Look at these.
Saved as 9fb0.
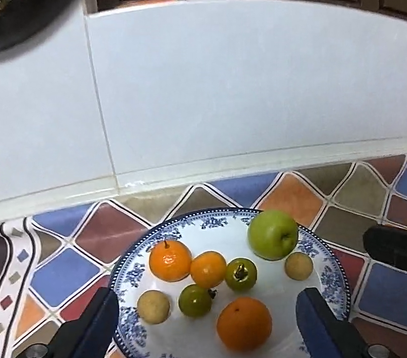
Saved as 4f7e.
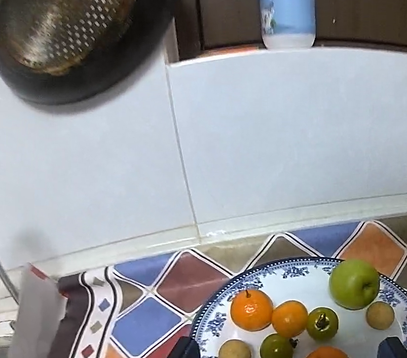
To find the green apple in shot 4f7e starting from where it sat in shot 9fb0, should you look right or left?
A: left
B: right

B

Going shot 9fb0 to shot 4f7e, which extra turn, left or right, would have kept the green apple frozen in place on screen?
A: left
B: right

B

